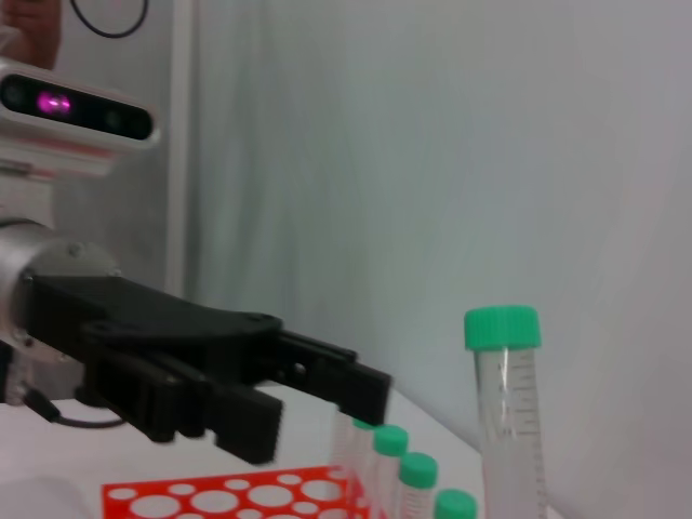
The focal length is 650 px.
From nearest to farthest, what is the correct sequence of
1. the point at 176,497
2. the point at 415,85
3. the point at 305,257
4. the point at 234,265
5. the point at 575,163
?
the point at 176,497 < the point at 575,163 < the point at 415,85 < the point at 305,257 < the point at 234,265

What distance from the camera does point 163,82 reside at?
5.332 ft

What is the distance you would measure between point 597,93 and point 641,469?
0.978 feet

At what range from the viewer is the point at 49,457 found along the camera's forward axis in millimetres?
539

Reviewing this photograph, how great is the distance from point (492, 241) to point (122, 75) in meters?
1.252

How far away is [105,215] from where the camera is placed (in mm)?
1640

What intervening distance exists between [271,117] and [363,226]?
0.389 m

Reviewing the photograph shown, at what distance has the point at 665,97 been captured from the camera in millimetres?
479

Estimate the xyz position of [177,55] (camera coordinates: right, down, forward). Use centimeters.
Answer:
(-41.9, -49.1, 157.4)

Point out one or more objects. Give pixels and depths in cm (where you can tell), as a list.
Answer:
- tube [503,399]
- rack [204,501]: 42.5 cm

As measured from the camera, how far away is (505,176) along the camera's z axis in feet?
2.086

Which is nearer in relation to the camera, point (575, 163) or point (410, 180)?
point (575, 163)

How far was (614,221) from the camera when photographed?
52.4cm

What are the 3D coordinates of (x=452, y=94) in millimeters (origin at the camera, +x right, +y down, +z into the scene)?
(107, -180, 708)

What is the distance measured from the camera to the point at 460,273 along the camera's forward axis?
0.702 m

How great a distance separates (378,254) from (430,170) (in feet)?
0.501

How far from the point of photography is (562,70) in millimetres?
567

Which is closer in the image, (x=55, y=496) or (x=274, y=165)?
(x=55, y=496)
